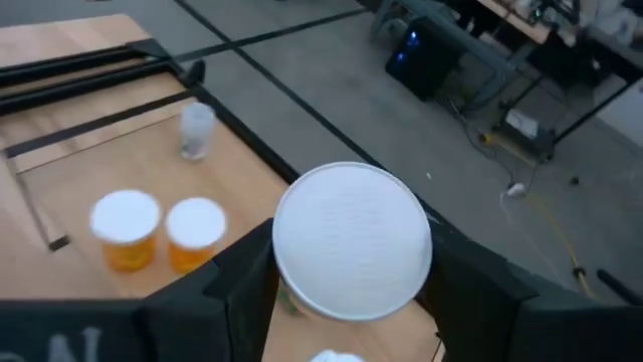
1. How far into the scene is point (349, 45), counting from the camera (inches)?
The camera sees point (349, 45) at a depth of 101.6 in.
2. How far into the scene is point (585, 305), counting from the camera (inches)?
The camera sees point (585, 305) at a depth of 2.2 in.
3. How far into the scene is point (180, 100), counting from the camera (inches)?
The camera sees point (180, 100) at a depth of 24.8 in.
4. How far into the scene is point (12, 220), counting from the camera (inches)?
The camera sees point (12, 220) at a depth of 15.8 in.
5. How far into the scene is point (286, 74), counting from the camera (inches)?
The camera sees point (286, 74) at a depth of 79.6 in.
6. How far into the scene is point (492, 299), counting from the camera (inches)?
The camera sees point (492, 299) at a depth of 2.6 in.
